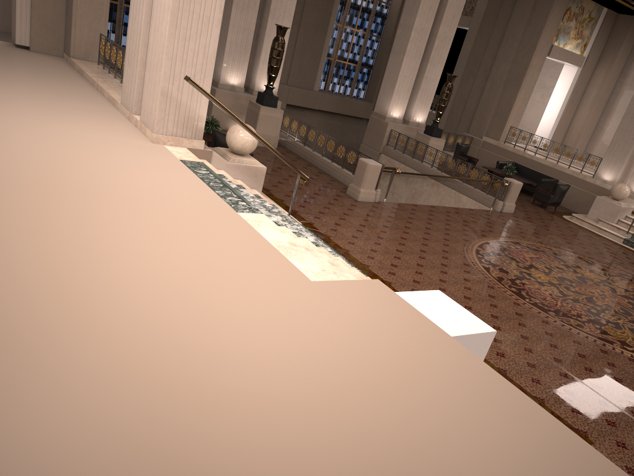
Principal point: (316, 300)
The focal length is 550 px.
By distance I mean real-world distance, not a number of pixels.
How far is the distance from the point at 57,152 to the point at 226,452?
4837mm

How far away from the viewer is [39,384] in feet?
8.95

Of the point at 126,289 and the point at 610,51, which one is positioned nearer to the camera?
the point at 126,289

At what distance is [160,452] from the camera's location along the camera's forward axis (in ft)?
8.32

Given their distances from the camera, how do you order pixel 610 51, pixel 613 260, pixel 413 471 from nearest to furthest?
pixel 413 471 < pixel 613 260 < pixel 610 51

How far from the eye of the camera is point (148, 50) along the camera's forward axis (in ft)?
24.6

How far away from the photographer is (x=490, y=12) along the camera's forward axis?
19760mm

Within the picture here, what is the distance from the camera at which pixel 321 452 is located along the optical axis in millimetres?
2819

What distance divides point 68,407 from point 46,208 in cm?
263

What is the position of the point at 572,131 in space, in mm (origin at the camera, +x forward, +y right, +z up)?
(22354, 10466, 6943)

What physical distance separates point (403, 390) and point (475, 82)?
19742 millimetres

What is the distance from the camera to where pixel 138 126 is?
26.0ft

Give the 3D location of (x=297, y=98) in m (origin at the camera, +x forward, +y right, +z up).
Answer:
(22.49, -0.80, 8.34)

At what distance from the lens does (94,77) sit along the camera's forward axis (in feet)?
33.1

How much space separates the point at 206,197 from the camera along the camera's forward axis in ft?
19.7

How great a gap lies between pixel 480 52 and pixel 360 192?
12347mm

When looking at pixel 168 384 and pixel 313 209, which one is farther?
pixel 313 209

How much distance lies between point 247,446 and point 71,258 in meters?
2.17

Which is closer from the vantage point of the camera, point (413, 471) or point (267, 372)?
point (413, 471)

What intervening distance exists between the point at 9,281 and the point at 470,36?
2116 centimetres

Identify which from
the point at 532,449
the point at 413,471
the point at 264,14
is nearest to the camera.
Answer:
the point at 413,471

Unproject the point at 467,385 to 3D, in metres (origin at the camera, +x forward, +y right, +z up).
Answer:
(3.81, 1.05, -0.59)

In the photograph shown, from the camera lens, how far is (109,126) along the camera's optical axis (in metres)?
7.66
